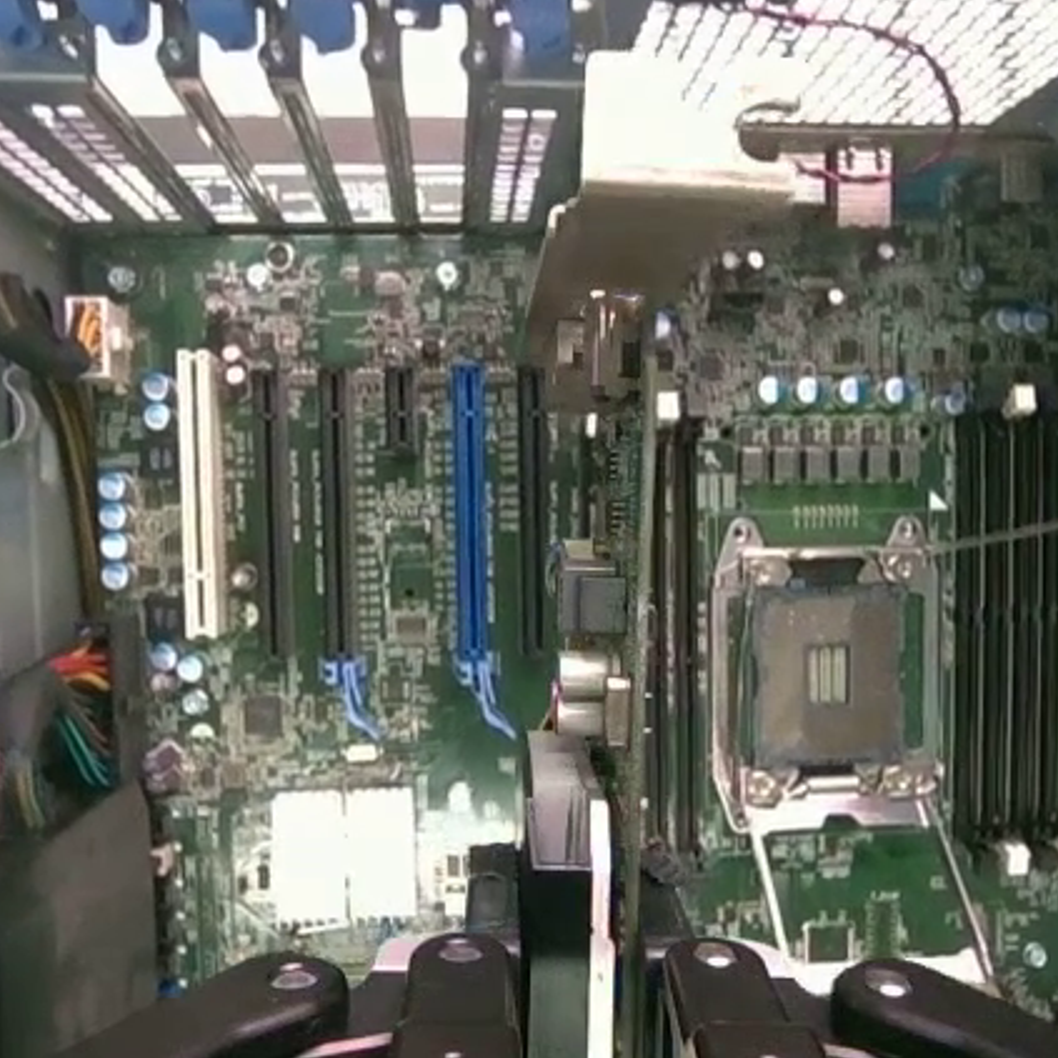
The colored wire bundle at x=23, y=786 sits 238 millimeters from the camera.
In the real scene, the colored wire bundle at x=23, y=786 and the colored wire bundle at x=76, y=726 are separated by 33 millimeters, point to point.
